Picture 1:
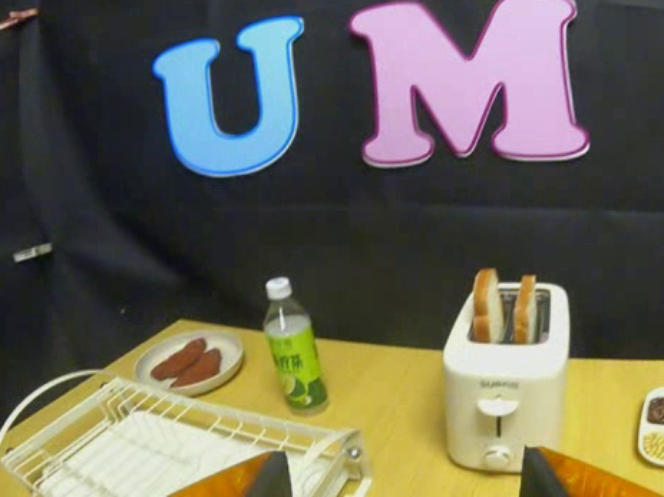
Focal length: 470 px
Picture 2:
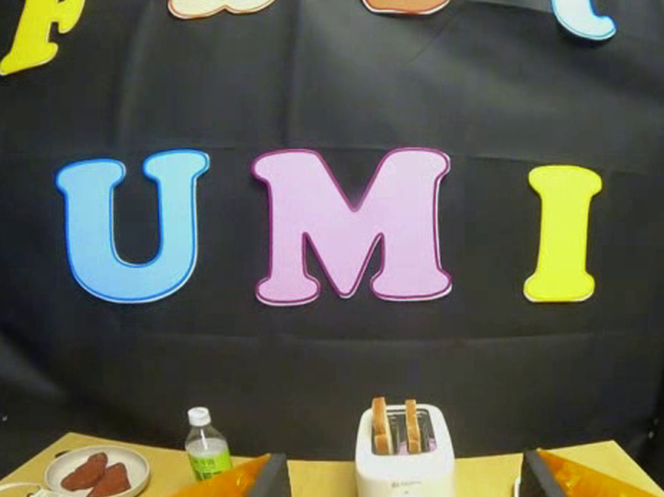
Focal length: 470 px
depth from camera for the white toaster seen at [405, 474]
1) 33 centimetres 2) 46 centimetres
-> 2
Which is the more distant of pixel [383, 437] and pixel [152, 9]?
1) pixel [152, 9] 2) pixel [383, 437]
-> 1
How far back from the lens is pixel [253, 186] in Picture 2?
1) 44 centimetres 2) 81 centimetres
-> 2
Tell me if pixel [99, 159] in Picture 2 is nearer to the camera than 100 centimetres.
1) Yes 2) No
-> 1
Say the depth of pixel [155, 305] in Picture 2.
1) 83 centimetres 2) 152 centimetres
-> 1
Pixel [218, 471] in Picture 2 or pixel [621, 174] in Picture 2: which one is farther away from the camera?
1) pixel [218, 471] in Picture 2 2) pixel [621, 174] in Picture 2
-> 2
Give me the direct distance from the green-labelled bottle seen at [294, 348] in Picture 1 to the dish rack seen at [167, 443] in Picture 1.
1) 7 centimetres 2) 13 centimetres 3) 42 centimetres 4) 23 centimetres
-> 4
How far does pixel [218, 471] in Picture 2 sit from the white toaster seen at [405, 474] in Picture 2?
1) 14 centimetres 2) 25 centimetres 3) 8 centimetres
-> 2
